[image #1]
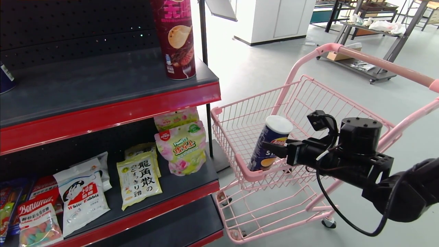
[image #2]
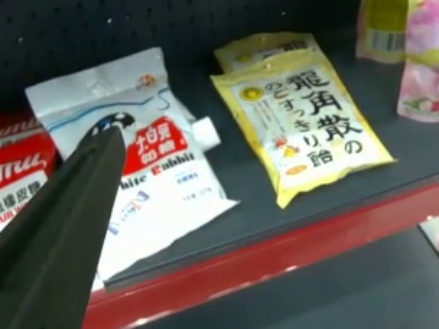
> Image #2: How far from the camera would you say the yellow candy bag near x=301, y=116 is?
The camera sees the yellow candy bag near x=301, y=116 at a depth of 48.9 cm.
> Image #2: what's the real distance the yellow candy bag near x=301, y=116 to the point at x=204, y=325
The point at x=204, y=325 lies at a distance from the yellow candy bag near x=301, y=116 of about 43.4 cm.
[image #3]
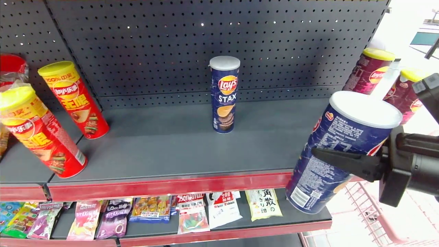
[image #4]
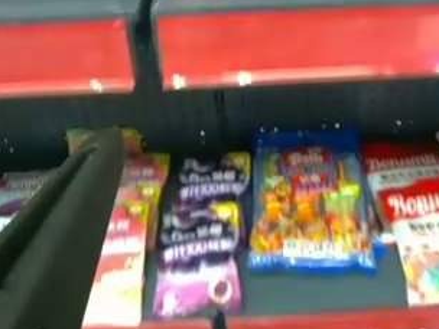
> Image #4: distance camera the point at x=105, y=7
Along the camera's viewing axis, the point at x=105, y=7 is 27.9 cm out.
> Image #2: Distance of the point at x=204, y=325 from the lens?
The point at x=204, y=325 lies at roughly 77.1 cm from the camera.
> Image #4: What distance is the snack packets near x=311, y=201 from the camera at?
The estimated depth of the snack packets near x=311, y=201 from the camera is 61.4 cm.
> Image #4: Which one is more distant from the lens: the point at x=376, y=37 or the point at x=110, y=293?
Seen from the camera, of the point at x=376, y=37 and the point at x=110, y=293 the further one is the point at x=110, y=293.
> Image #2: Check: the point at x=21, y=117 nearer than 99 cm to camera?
Yes.
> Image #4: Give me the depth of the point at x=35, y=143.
The point at x=35, y=143 lies at roughly 75.3 cm from the camera.
